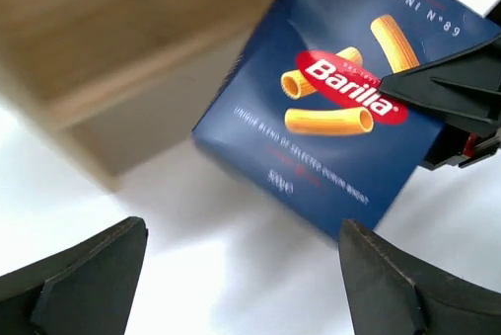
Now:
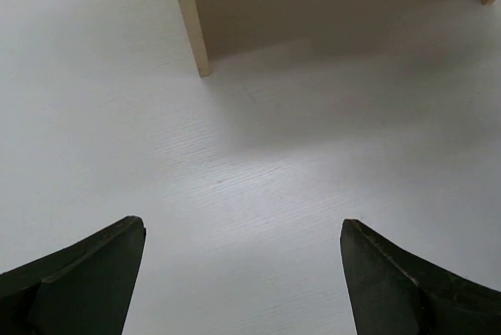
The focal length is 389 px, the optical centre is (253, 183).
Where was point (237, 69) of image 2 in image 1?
[144, 179]
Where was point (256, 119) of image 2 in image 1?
[171, 218]
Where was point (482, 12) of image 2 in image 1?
hidden
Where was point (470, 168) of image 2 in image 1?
hidden
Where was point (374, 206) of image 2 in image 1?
[290, 267]
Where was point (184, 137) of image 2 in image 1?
hidden
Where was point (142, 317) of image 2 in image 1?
out of view
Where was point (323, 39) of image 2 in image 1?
hidden
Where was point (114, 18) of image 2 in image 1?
[24, 159]
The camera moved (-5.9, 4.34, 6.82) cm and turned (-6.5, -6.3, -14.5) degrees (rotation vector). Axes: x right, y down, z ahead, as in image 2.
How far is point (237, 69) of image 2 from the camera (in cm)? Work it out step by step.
Match in image 1: (144, 179)
Lens distortion: small
Corrected for the turn = (144, 179) rotated by (6.5, 6.3, 14.5) degrees = (197, 114)
Shift in y = 114 − 69 = 45 px
Pixels from centre = 114 − 183 = -69 px
Depth = (focal length × move down − pixels from centre × move ahead) / shift = (389 × 4.34 − (-69) × 6.82) / 45 = (1688.26 − (-470.58)) / 45 = 2158.84 / 45 = 48.0 cm
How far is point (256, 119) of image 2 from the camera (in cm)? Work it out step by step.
Match in image 1: (171, 218)
Lens distortion: small
Corrected for the turn = (171, 218) rotated by (6.5, 6.3, 14.5) degrees = (214, 158)
Shift in x = 214 − 256 = -42 px
Pixels from centre = 214 − 253 = -39 px
Depth = (focal length × move right − pixels from centre × move ahead) / shift = (389 × (-5.9) − (-39) × 6.82) / (-42) = (-2295.1 − (-265.98)) / (-42) = -2029.12 / (-42) = 48.3 cm
